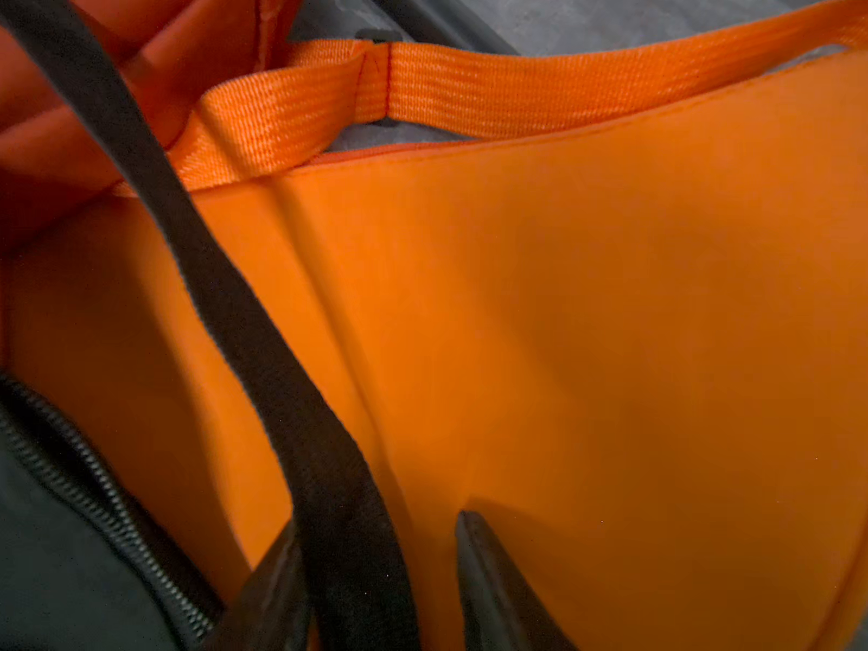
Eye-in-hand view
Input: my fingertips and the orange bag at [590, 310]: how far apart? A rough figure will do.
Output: About 78 millimeters.
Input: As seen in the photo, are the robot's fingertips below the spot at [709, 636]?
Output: No.
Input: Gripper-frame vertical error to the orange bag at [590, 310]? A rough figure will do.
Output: 46 millimeters up.
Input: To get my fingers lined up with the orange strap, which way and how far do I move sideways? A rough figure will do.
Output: 37 millimeters to the left.
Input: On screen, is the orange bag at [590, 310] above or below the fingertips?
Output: Above.
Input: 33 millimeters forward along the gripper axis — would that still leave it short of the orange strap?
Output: Yes.
